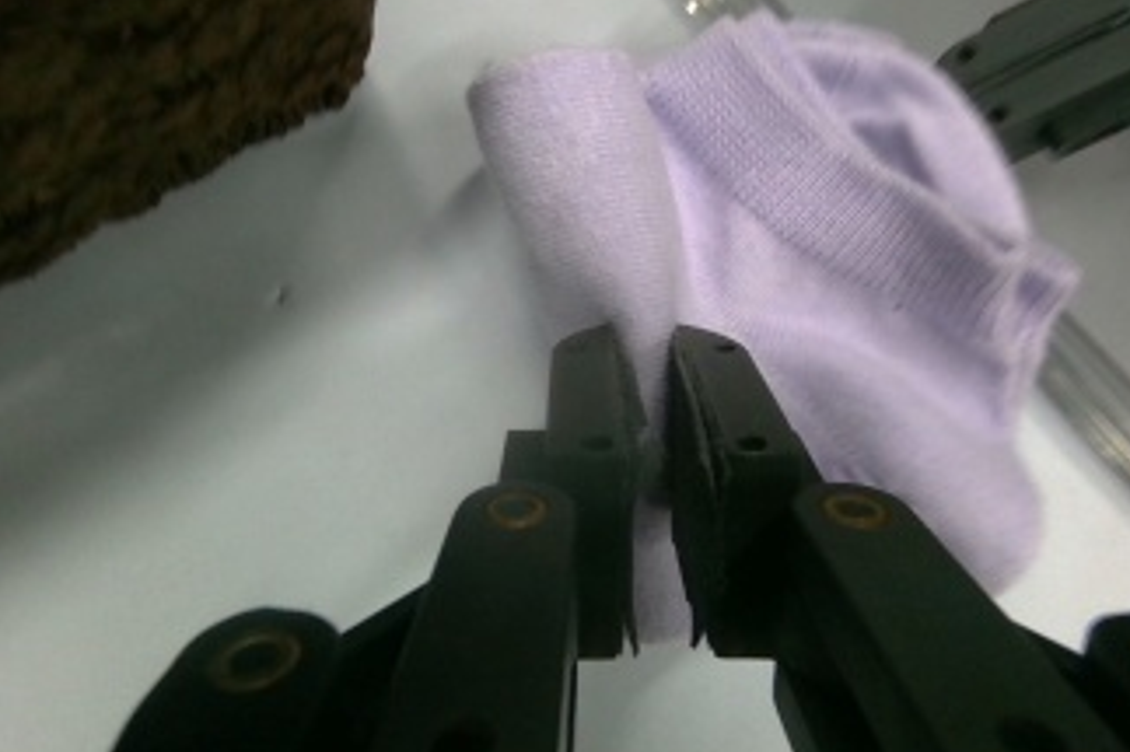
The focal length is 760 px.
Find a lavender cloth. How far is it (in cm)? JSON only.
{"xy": [757, 187], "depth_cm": 10.9}
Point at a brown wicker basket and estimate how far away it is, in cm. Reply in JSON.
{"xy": [68, 57], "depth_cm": 8.1}
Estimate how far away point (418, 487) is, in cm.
11.5
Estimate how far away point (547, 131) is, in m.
0.09
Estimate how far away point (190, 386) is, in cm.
11.0
